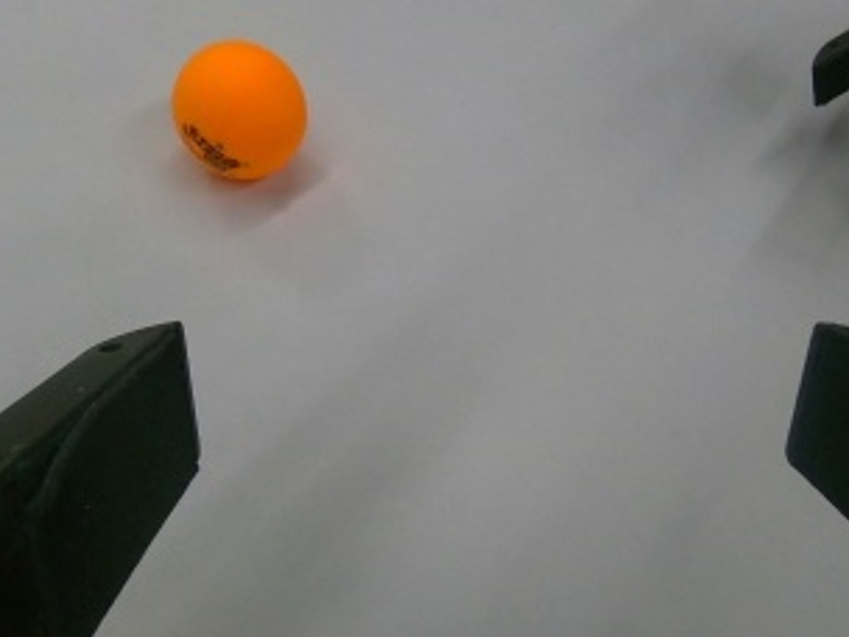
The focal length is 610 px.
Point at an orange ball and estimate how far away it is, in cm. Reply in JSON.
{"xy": [241, 107], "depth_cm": 17.3}
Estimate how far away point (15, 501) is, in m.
0.06
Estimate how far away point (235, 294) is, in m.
0.18
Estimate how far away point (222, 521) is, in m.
0.15
